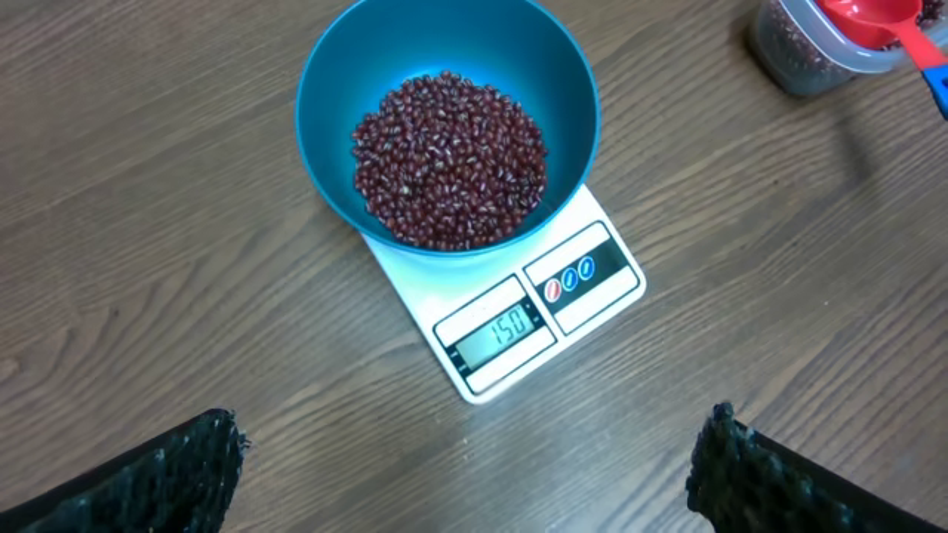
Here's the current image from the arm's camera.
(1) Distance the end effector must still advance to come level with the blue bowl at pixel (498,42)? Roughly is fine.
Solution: ~27 centimetres
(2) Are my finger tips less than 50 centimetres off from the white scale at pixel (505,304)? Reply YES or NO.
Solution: YES
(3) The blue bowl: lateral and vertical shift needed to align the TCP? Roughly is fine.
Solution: Right: 1 centimetre, then up: 7 centimetres
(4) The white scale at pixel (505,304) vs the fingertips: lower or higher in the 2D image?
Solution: Higher
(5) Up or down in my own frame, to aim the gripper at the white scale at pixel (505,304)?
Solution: Down
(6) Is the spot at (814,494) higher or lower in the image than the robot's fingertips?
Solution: Lower
